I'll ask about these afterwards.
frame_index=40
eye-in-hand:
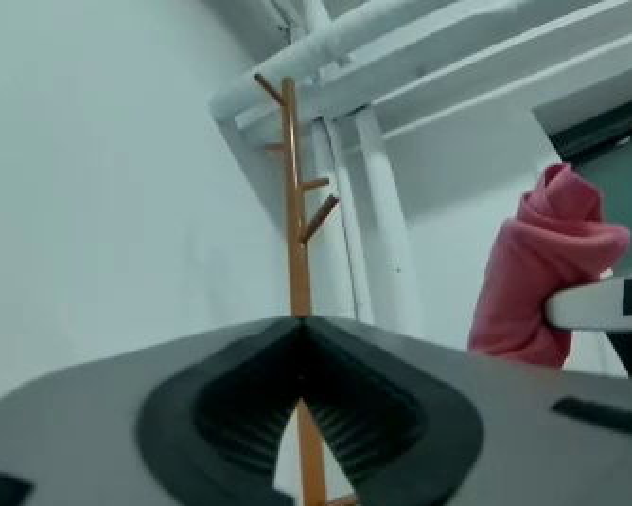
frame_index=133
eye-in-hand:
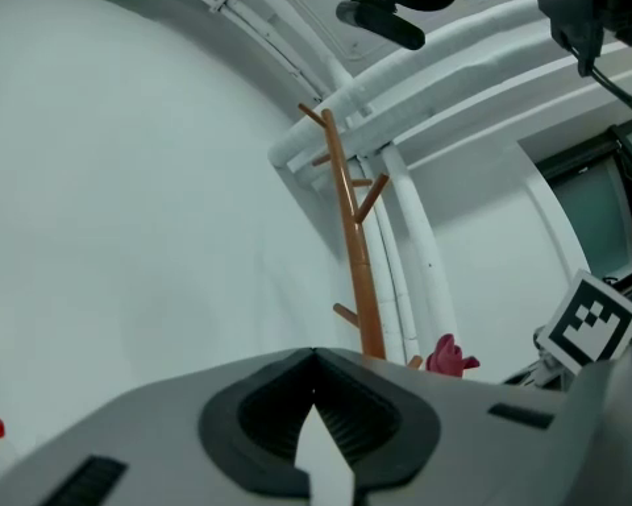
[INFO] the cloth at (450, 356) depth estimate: 15.8 centimeters
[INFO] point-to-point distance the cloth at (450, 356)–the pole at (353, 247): 20.6 centimeters
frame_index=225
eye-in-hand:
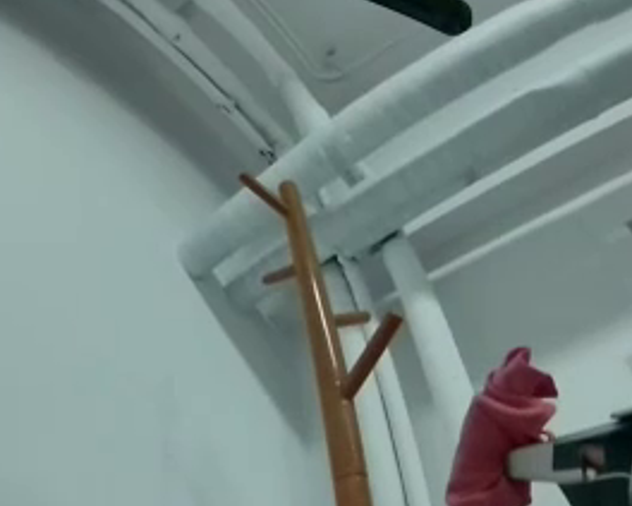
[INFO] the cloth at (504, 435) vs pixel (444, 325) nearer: the cloth at (504, 435)
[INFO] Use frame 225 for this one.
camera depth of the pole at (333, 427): 31.4 centimeters
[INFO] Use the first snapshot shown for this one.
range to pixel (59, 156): 45.7 centimeters
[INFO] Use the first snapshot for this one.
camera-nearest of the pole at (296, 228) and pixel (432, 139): the pole at (296, 228)
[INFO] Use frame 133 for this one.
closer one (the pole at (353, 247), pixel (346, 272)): the pole at (353, 247)
